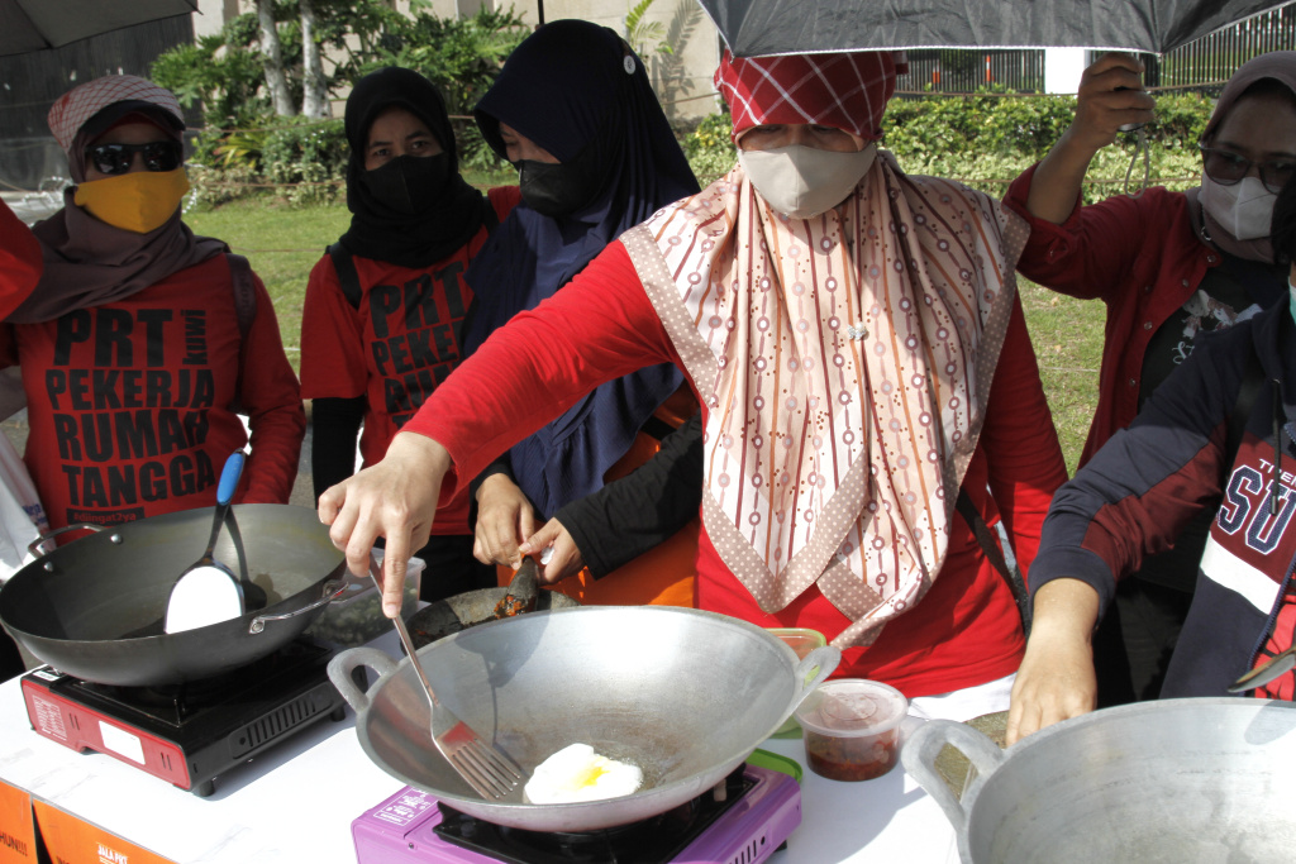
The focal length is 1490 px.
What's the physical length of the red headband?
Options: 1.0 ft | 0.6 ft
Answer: 0.6 ft
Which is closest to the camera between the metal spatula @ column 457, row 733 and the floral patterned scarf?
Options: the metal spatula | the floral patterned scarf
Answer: the metal spatula
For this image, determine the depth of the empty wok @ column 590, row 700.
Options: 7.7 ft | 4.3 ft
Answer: 4.3 ft
